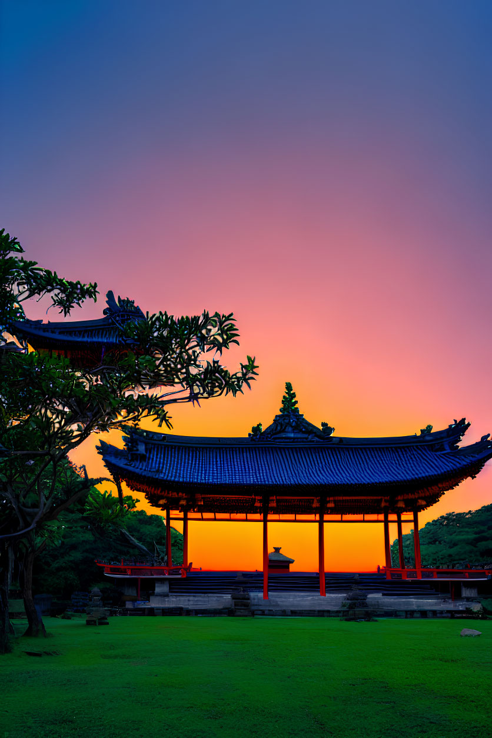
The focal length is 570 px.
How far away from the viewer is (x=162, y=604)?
2447 centimetres

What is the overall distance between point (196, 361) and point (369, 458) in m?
18.2

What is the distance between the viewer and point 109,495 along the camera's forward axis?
618 inches

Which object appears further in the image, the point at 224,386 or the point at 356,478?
the point at 356,478

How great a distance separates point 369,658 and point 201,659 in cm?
330

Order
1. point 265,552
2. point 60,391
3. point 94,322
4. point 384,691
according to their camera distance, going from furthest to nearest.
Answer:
point 94,322
point 265,552
point 60,391
point 384,691

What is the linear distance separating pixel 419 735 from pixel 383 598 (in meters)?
19.1

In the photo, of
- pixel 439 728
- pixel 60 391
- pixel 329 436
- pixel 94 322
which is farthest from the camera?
pixel 94 322

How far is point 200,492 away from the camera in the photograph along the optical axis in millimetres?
26469

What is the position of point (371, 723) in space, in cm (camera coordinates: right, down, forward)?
(149, 423, 682)

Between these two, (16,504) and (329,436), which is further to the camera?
(329,436)

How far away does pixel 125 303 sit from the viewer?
35.2m

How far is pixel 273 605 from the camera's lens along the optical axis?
2400cm

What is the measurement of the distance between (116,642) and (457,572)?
57.6 ft

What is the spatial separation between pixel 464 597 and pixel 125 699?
69.6ft

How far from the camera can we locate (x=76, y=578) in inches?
1070

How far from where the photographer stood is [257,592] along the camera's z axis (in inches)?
990

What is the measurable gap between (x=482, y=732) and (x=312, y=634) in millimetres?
9672

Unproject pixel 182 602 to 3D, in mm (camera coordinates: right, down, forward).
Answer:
(-2698, 9952, 24422)

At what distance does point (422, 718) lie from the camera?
23.0 feet

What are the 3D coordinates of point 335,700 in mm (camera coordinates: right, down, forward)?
(1233, 4556, 7867)

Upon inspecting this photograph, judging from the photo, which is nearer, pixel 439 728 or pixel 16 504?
pixel 439 728

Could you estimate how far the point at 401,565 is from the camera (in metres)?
27.6
